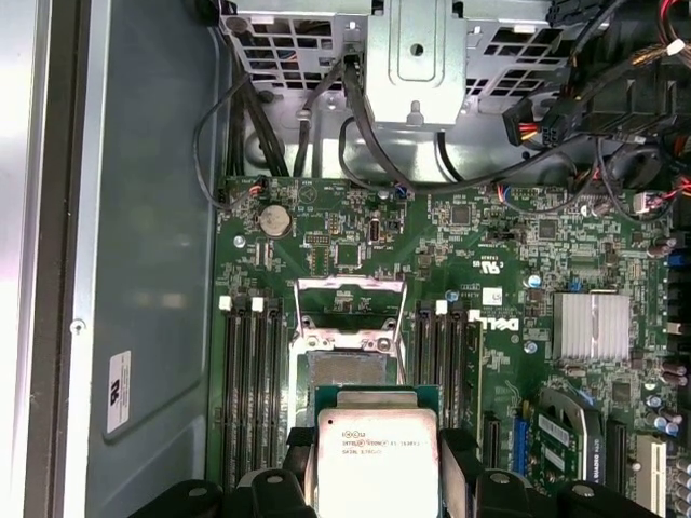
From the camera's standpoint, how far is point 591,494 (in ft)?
0.322

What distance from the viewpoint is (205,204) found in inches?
10.74

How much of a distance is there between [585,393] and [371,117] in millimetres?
222

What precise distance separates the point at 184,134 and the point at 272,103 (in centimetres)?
9.3

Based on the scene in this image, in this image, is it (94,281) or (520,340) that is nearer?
(94,281)

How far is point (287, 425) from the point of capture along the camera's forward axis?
0.916ft

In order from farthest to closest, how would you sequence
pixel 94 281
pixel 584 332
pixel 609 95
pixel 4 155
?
pixel 4 155 > pixel 584 332 > pixel 609 95 > pixel 94 281

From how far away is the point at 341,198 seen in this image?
28.6 cm

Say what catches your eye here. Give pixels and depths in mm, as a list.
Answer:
- metal drive cage (417,54): 206 mm
- cpu cover (351,310): 283 mm
- finned heatsink (592,326): 269 mm

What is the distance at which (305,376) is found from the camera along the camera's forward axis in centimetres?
28.0

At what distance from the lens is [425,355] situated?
0.915 ft

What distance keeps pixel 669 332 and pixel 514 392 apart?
11.1cm

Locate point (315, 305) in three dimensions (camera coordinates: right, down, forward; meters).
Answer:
(-0.020, 0.027, 0.283)

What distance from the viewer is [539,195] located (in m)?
0.285

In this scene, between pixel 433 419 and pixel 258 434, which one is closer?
pixel 433 419

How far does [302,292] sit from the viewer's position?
28.3 cm

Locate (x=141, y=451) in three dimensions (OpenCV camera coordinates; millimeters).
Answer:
(-94, 87, 196)

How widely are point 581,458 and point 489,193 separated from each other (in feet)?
0.536
